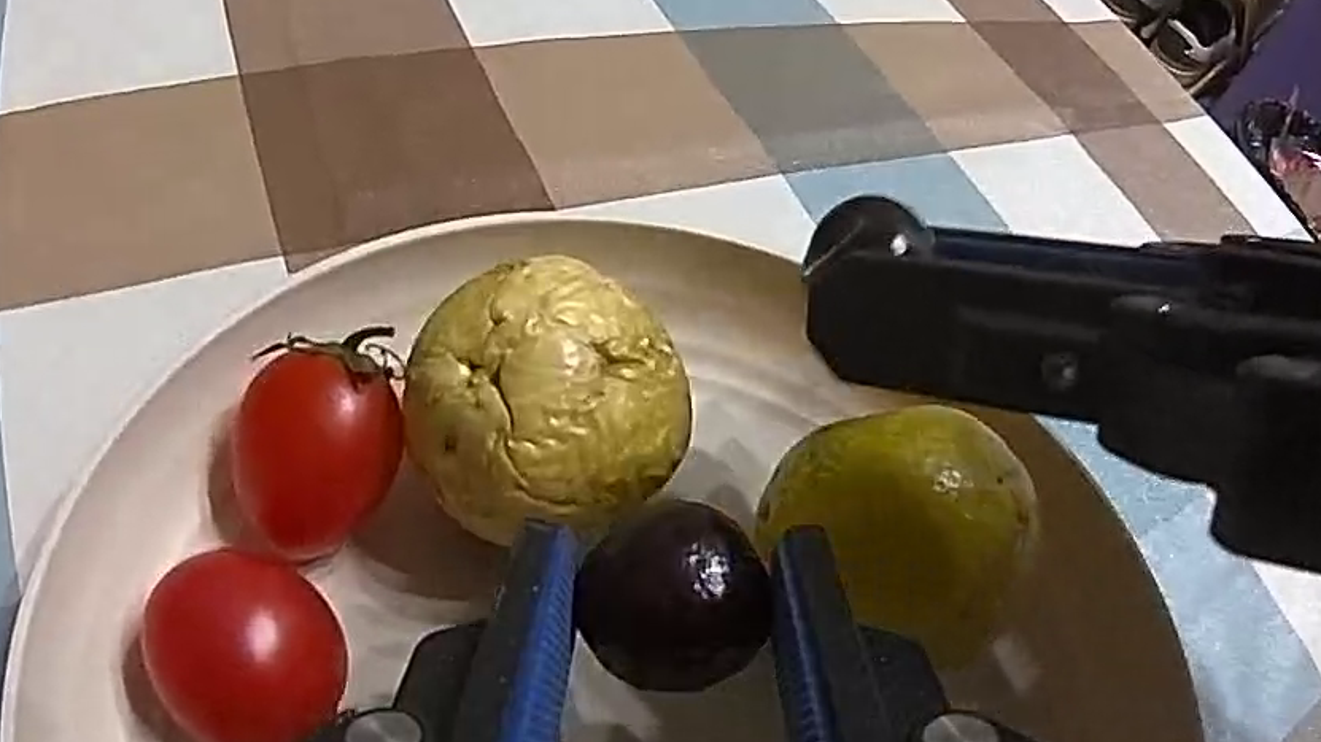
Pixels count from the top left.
At which pixel can you see a bumpy yellow guava, and how far away, in mm? Don't guess: give null if it isn't shown. Answer: (549, 401), 159 mm
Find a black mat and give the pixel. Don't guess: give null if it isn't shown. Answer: null
Find a cream plate. Give the pixel, then the depth in mm. Don't guess: give null if it isn't shown. Answer: (96, 575), 143 mm
Can you tell whether the small dark plum is broader than 45 mm? (yes/no)
Don't guess: give null if it isn't shown. Answer: No
What depth does the camera see the green-yellow citrus located at (914, 528) at? Don't guess: give null if it isn't shown. Answer: Roughly 162 mm from the viewpoint.
